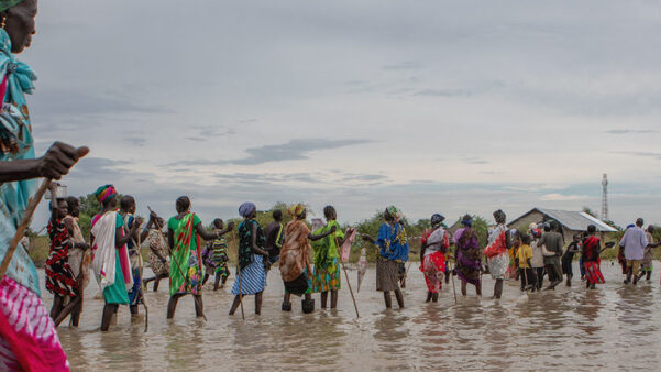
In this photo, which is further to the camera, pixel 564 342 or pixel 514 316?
pixel 514 316

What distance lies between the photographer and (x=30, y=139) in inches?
103

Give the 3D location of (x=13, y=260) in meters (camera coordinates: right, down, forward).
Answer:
(-1.04, 0.25, 2.48)

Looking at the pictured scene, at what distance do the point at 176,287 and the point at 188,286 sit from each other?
0.58 feet

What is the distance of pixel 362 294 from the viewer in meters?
16.3

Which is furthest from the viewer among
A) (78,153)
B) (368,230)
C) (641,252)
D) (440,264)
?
(368,230)

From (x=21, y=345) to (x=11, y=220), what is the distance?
0.47 m

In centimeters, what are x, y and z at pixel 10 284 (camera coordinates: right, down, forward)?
(-103, 32, 243)

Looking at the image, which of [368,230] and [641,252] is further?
[368,230]

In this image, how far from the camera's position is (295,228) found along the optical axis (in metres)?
12.0

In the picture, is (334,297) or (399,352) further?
(334,297)

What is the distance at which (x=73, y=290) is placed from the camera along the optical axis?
10091 mm

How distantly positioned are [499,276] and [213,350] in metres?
8.13

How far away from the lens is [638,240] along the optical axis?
60.6ft

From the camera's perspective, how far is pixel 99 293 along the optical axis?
56.6 feet

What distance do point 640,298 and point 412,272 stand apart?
11969mm

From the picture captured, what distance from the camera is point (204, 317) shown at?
11672 mm

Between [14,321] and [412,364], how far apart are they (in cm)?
546

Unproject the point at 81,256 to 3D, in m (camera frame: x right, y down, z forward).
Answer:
(-3.48, 1.00, 10.52)

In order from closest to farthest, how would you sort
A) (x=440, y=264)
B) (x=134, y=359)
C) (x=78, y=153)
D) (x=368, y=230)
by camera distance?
(x=78, y=153)
(x=134, y=359)
(x=440, y=264)
(x=368, y=230)

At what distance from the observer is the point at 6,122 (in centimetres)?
251

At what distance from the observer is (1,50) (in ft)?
8.50

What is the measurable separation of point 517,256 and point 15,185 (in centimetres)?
1519
